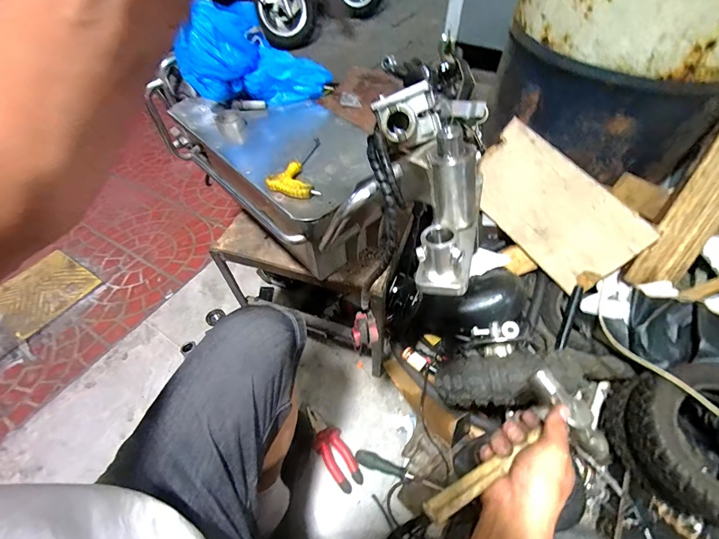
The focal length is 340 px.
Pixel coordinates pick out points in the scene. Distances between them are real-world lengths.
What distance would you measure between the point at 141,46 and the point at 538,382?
51.3cm

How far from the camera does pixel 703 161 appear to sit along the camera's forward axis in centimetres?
75.7

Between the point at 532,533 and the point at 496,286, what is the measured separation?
602mm

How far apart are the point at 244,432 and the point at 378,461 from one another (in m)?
0.441

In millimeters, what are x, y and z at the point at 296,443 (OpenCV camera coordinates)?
(-137, 379, 750)

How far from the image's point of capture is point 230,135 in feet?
2.014

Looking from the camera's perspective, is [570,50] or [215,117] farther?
[570,50]

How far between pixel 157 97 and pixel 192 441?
0.786 meters

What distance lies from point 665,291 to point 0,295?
181.4 cm

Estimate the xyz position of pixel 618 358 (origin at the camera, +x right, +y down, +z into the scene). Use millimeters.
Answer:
(613, 210, 815)

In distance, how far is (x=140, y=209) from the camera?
131.7cm

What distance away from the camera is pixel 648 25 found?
654 mm

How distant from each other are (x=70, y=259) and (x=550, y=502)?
1452mm

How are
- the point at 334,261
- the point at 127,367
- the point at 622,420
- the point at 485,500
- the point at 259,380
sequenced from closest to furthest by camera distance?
the point at 485,500, the point at 259,380, the point at 334,261, the point at 622,420, the point at 127,367

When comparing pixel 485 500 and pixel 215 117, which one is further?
pixel 215 117

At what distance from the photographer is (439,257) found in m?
0.314

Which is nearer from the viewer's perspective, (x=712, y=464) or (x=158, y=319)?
(x=712, y=464)

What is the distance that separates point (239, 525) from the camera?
0.428m

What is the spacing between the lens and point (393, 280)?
2.227 feet

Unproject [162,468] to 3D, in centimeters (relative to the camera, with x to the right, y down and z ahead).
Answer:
(-23.5, 23.7, 41.2)

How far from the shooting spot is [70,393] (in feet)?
2.833

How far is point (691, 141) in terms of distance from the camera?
33.15 inches

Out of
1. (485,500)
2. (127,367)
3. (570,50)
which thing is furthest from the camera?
(127,367)
